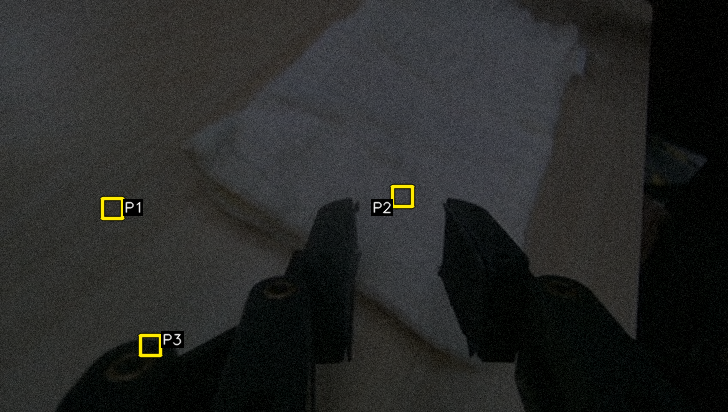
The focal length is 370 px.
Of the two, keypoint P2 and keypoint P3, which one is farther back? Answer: Keypoint P2
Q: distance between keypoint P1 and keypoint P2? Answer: Around 120 mm
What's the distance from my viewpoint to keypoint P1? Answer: Around 140 mm
